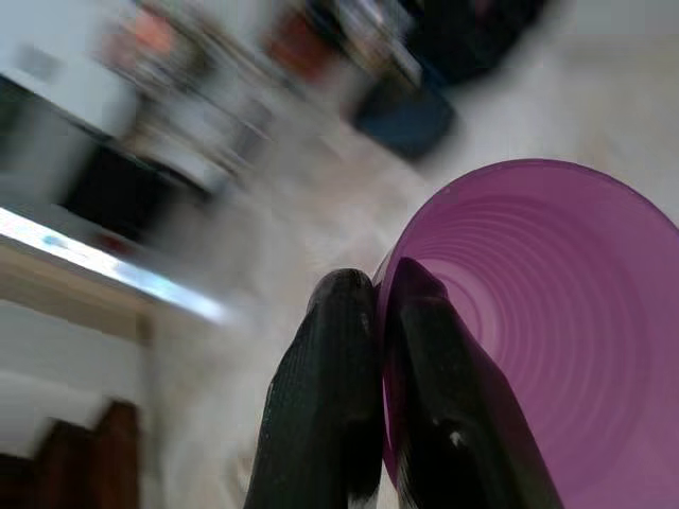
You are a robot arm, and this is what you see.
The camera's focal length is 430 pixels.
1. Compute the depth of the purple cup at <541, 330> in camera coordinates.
Approx. 139 mm.
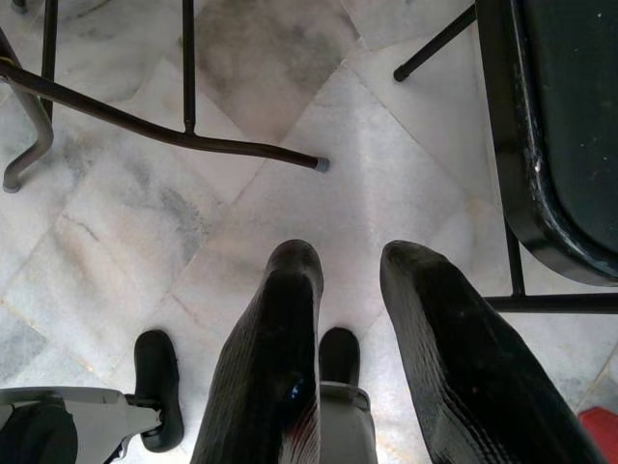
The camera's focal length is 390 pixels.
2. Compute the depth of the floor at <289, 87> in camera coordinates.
Approx. 731 mm.
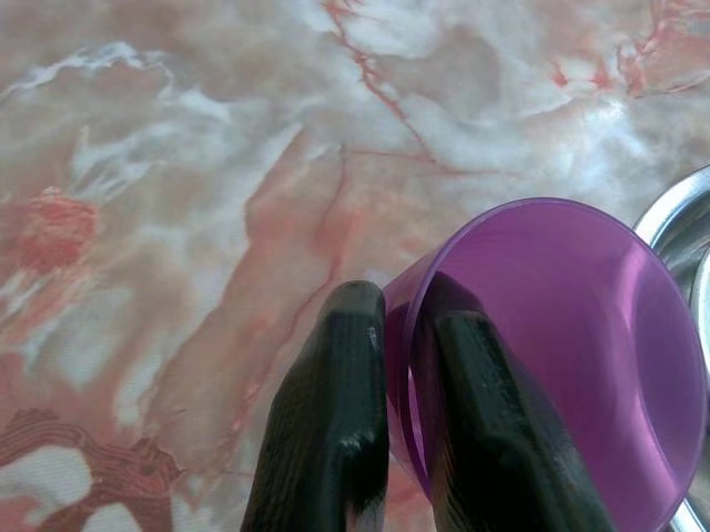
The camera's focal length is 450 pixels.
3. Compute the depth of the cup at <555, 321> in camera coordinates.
Approx. 132 mm.
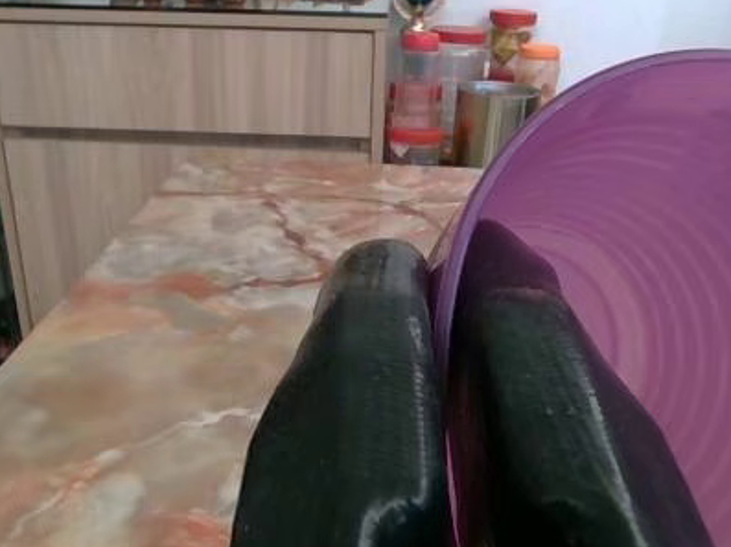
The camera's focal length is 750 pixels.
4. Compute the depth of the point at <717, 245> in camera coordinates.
Approx. 132 mm.
